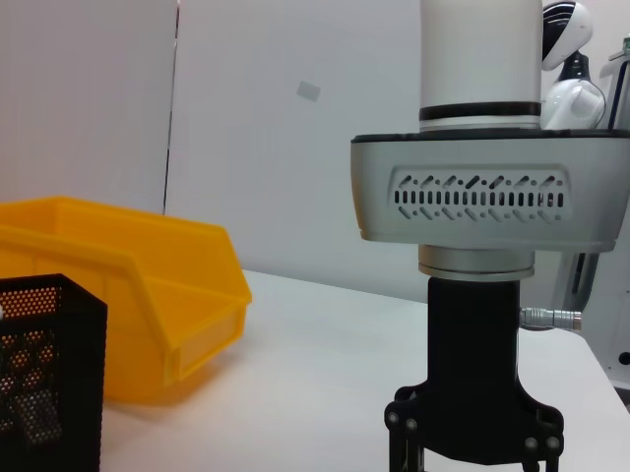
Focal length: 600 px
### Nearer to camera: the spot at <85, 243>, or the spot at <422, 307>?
The spot at <85, 243>.

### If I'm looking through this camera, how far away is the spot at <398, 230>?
0.235 meters.

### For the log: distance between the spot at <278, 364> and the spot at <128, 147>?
0.374 meters.

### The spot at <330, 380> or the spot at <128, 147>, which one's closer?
The spot at <330, 380>.

